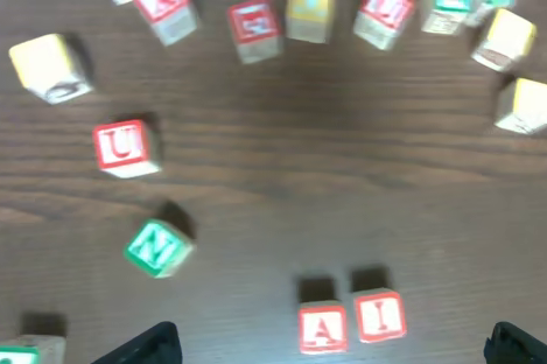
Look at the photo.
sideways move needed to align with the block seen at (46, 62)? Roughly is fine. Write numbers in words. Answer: left by nineteen centimetres
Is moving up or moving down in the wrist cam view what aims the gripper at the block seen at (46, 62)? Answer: up
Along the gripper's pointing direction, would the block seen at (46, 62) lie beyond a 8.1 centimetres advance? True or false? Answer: true
